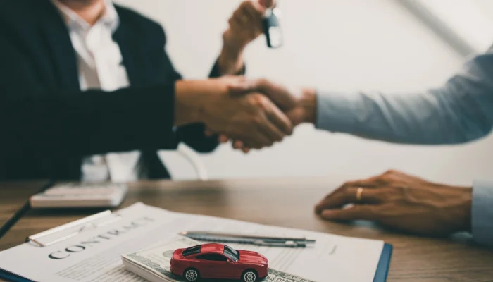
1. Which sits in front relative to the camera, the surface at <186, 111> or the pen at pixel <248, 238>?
the pen at pixel <248, 238>
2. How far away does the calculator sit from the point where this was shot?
about 0.713 m
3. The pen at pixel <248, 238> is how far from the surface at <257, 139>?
about 0.384 m
